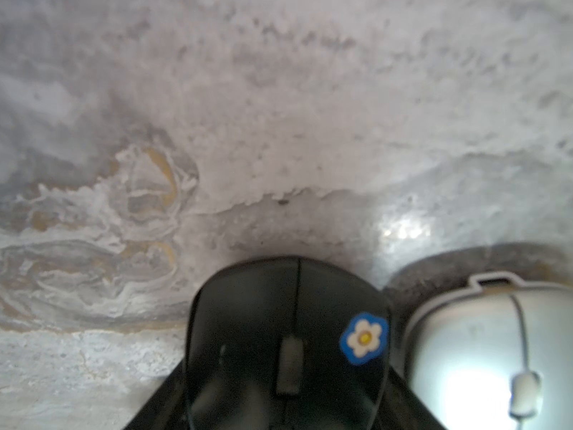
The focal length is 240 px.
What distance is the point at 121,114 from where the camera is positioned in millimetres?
54

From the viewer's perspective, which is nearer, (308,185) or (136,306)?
(308,185)

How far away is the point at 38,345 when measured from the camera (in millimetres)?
97

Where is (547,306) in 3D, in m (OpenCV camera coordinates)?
(0.066, 0.022, 0.062)

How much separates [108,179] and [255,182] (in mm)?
38

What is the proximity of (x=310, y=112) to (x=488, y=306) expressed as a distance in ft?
0.216

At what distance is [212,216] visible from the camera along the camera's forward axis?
0.216ft

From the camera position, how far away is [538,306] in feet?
0.205

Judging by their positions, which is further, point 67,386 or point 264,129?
point 67,386

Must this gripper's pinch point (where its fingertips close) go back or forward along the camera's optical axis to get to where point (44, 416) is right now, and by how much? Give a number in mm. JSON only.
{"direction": "forward", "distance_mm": 36}

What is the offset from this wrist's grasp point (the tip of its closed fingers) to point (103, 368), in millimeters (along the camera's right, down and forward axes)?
(-79, 12, 10)

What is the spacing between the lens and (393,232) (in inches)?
2.65

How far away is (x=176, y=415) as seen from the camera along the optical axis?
0.185ft

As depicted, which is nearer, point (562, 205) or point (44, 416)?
point (562, 205)

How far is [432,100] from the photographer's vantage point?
5.2 cm

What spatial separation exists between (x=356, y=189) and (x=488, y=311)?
0.152 feet

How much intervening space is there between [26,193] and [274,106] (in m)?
0.071

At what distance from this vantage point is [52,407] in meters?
0.124

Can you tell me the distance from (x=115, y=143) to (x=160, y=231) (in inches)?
0.95

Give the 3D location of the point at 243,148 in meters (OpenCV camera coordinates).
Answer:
(-0.010, -0.015, 0.057)

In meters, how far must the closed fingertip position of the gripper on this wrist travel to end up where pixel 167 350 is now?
0.046

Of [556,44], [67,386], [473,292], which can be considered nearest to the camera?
[556,44]

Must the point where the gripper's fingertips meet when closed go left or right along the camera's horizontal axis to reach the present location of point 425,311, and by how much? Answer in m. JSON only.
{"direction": "right", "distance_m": 0.043}

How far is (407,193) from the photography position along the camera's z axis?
6.2 cm

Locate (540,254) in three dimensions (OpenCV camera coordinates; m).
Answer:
(0.072, 0.011, 0.070)

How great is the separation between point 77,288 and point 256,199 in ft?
0.235

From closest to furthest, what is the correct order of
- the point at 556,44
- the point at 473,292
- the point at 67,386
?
the point at 556,44 < the point at 473,292 < the point at 67,386
